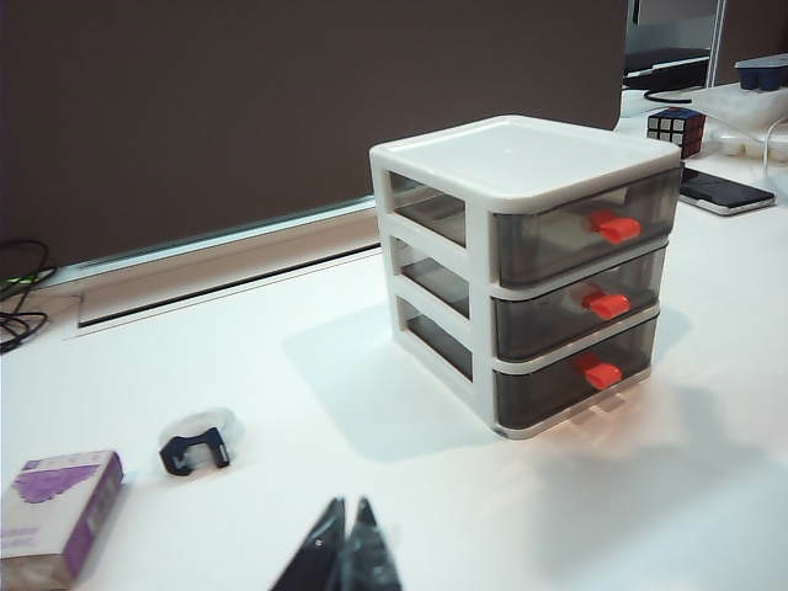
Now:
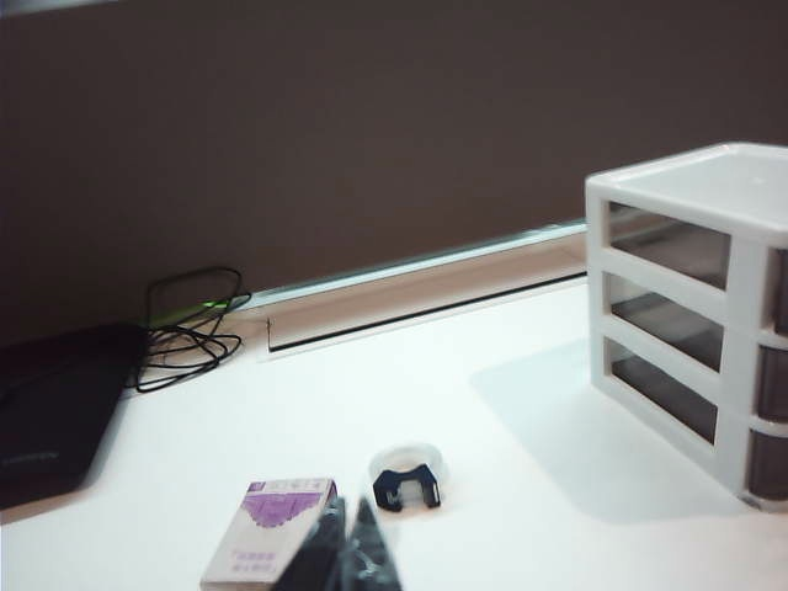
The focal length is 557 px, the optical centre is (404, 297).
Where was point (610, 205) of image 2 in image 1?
[390, 174]
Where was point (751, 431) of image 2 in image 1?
[494, 371]
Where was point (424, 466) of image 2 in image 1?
[214, 429]
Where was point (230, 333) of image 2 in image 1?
[37, 310]
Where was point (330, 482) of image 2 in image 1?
[111, 453]
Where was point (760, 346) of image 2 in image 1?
[491, 298]
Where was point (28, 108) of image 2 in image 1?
out of view
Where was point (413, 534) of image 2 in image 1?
[196, 495]
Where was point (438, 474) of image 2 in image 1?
[229, 435]
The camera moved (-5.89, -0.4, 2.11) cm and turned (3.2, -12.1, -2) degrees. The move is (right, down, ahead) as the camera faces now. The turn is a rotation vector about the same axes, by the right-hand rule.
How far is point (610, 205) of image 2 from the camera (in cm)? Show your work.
Match in image 1: (390, 174)
Lens distortion: small
Corrected for the turn = (390, 174) rotated by (-3.2, 12.1, 2) degrees = (512, 206)
Disparity in x = 512 - 610 = -98 px
Pixels from centre = 512 - 404 = 108 px
Depth = (focal length · move right - pixels from centre · move ahead) / disparity = (557 · (-5.89) - 108 · 2.11) / (-98) = (-3280.73 - 227.88) / (-98) = -3508.61 / (-98) = 35.8 cm
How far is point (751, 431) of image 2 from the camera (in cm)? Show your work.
Match in image 1: (494, 371)
Lens distortion: small
Corrected for the turn = (494, 371) rotated by (-3.2, 12.1, 2) degrees = (619, 414)
Disparity in x = 619 - 751 = -132 px
Pixels from centre = 619 - 404 = 215 px
Depth = (focal length · move right - pixels from centre · move ahead) / disparity = (557 · (-5.89) - 215 · 2.11) / (-132) = (-3280.73 - 453.65) / (-132) = -3734.38 / (-132) = 28.3 cm
